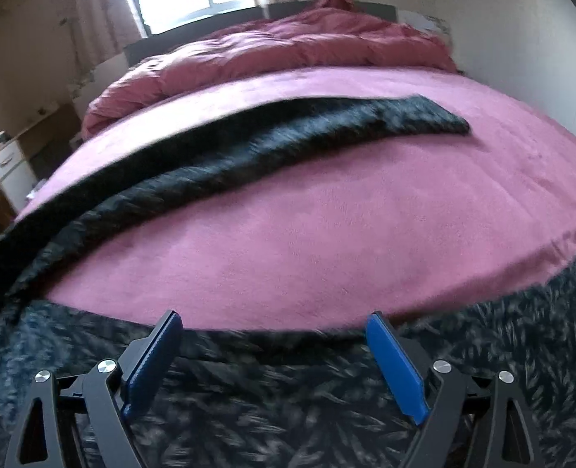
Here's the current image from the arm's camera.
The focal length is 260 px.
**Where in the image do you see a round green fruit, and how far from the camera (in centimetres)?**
There isn't a round green fruit in this view.

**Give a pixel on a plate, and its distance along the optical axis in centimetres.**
I can't spot any plate.

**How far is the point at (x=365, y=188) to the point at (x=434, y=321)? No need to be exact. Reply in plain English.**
approx 12 cm

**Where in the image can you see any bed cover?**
(x=315, y=239)

